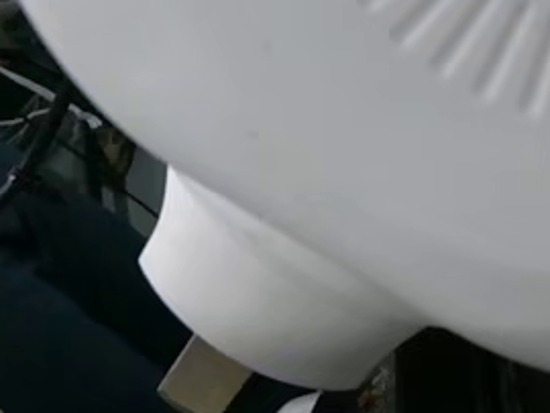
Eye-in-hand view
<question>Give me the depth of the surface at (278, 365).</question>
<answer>about 65mm</answer>
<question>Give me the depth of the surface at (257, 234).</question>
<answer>about 58mm</answer>
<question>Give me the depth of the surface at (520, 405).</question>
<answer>about 62mm</answer>
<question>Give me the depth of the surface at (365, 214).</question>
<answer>about 48mm</answer>
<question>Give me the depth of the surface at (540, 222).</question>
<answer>about 47mm</answer>
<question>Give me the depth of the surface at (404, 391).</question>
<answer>about 64mm</answer>
